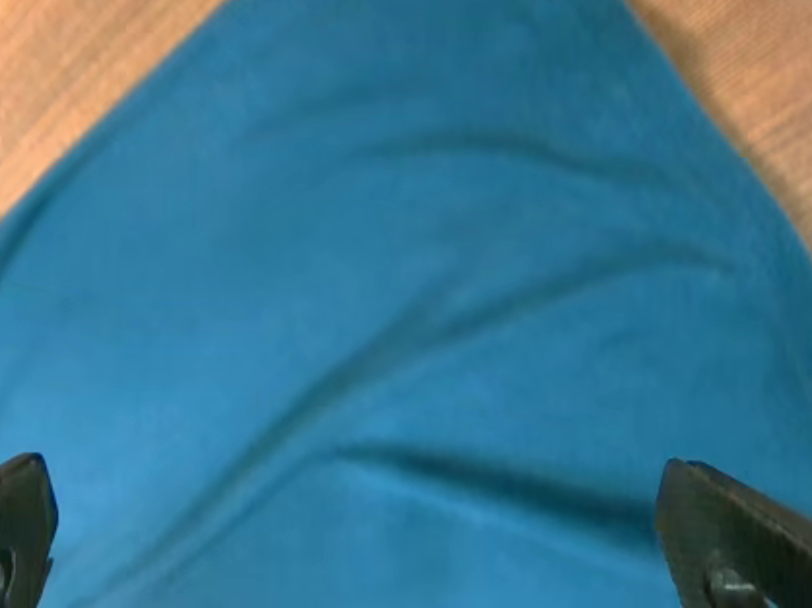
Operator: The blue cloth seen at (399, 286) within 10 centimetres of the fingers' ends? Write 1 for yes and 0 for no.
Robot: 0
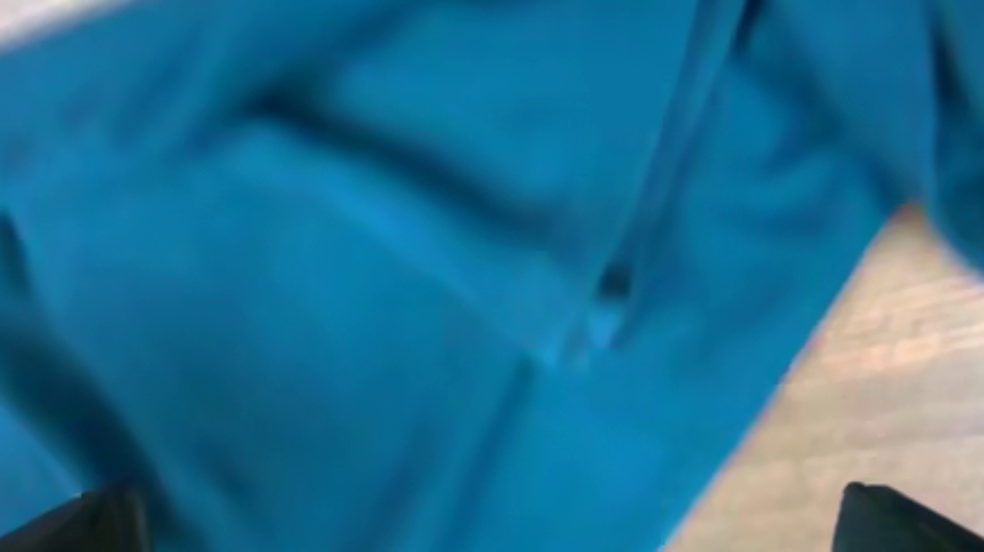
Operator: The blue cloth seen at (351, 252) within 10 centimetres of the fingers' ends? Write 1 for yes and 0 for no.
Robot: 0
